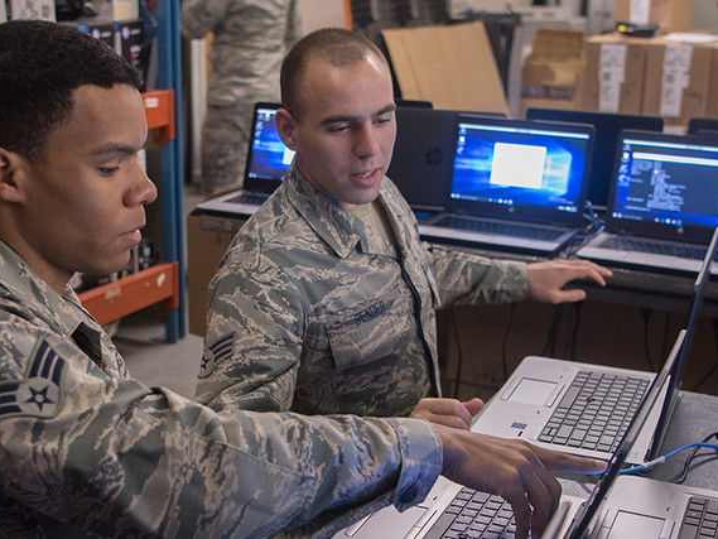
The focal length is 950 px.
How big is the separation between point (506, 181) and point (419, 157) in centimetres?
35

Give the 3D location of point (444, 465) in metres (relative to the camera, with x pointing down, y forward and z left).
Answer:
(0.21, 1.03, -0.09)

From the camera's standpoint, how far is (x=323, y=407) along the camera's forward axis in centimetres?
166

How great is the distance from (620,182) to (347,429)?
79.7 inches

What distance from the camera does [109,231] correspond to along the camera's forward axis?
101cm

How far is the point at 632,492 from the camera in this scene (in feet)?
4.69

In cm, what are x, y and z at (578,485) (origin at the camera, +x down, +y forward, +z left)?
(33, 148, -34)

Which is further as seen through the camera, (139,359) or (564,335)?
(139,359)

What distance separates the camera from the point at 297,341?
1508 millimetres

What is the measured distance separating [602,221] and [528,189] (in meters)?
0.27

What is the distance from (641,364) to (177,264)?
1.97 meters

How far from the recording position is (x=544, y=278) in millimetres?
2042

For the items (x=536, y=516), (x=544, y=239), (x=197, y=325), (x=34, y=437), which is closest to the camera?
(x=34, y=437)

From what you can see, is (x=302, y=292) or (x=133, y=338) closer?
(x=302, y=292)

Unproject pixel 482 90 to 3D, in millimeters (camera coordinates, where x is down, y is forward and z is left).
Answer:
(-1084, 5776, -746)

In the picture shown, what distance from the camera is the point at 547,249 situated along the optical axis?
269cm

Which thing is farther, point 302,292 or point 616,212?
point 616,212

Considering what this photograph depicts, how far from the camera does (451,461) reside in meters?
1.03

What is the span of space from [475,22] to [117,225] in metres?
5.48

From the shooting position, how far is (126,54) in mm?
3611

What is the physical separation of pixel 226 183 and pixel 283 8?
940 mm

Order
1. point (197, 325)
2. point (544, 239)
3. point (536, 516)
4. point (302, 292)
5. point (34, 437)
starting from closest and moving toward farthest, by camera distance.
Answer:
point (34, 437) → point (536, 516) → point (302, 292) → point (544, 239) → point (197, 325)

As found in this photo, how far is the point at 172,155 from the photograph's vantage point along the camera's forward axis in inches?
153
